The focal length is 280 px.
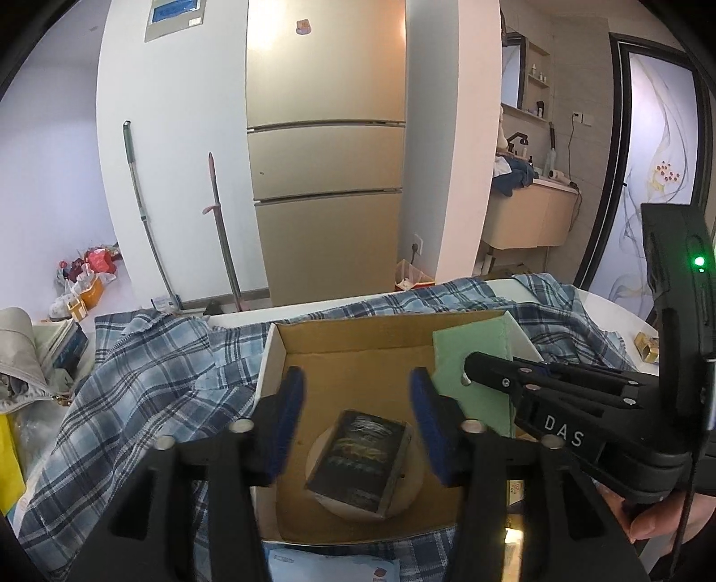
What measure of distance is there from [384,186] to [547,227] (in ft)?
3.622

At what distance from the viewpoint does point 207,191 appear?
1160mm

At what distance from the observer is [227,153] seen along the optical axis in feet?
3.566

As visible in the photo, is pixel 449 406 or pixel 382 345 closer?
pixel 449 406

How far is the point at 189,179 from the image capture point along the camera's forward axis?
109.0 centimetres

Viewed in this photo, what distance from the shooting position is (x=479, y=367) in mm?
156

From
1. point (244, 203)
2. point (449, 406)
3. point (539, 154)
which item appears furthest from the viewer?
point (539, 154)

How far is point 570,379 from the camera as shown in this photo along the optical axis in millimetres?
132

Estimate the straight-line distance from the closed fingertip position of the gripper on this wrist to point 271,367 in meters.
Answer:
0.111

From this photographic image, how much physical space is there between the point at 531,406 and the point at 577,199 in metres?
1.868

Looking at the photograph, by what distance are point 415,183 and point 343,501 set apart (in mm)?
1430

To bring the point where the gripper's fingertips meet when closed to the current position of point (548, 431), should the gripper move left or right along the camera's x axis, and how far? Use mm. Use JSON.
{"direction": "right", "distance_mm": 72}

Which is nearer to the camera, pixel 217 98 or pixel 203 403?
pixel 203 403

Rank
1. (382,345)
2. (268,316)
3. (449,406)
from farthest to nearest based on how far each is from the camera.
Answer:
(268,316), (382,345), (449,406)

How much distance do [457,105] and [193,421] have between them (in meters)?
1.223

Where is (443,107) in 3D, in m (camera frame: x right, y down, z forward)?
(0.368, -0.834, 0.922)

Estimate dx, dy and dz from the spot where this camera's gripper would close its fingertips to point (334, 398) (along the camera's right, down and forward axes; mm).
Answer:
(-20, 47, 95)

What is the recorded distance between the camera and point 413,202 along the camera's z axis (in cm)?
137.9

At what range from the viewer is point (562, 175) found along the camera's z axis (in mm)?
1304

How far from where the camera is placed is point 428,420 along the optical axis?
86 millimetres

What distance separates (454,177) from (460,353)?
3.500 feet

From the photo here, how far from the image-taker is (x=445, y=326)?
0.266 metres

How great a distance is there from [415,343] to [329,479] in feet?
0.550

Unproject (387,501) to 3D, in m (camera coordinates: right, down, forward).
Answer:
(0.017, 0.112, 0.124)

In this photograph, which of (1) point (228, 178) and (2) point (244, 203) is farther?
(2) point (244, 203)

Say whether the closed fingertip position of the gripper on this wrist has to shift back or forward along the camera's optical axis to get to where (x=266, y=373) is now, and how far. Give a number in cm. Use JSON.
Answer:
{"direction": "forward", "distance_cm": 7.0}

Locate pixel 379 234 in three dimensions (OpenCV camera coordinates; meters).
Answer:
(0.080, -0.251, 1.006)
